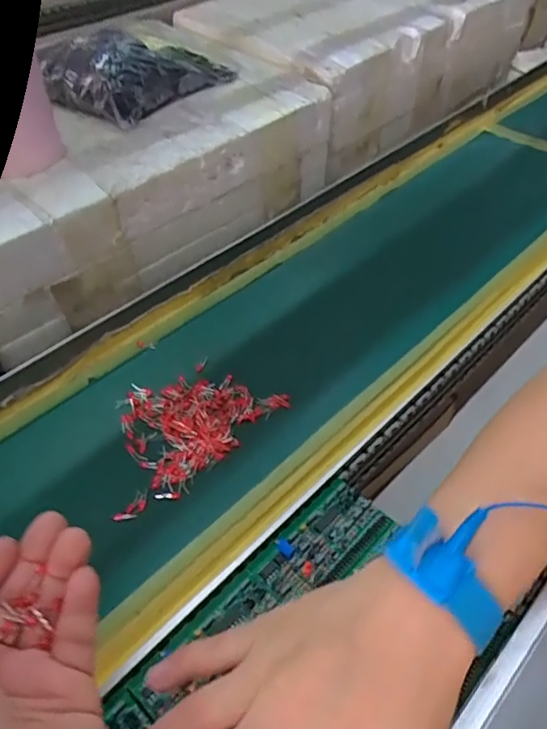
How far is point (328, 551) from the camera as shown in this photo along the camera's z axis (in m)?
0.336

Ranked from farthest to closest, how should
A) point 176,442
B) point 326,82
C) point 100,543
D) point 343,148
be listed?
1. point 343,148
2. point 326,82
3. point 176,442
4. point 100,543

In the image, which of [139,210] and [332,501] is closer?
[332,501]

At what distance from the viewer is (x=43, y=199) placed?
0.489 metres

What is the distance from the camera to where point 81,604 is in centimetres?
24.0

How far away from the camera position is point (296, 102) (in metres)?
0.631

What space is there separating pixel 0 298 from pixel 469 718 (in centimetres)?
44.4

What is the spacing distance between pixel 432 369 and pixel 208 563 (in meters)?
0.218

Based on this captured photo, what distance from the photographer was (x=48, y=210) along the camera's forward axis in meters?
0.482

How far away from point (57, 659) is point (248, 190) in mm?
507

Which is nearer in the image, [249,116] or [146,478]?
[146,478]

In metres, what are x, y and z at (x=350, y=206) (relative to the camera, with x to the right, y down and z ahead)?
(0.078, -0.159, 0.579)

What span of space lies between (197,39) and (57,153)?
0.292 meters

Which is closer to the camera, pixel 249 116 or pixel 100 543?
pixel 100 543

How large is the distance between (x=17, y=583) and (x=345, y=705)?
0.471ft

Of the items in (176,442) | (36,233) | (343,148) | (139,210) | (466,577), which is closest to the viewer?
(466,577)

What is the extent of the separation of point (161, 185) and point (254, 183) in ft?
0.430

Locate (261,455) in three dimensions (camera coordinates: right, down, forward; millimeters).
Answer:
(-8, 60, 381)

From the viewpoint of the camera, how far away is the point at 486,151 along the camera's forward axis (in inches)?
25.61

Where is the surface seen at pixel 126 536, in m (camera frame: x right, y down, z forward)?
(-0.087, 0.101, 0.340)

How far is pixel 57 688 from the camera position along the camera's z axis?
0.227 m

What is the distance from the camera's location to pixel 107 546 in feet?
1.101

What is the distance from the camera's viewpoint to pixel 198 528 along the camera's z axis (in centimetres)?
34.5
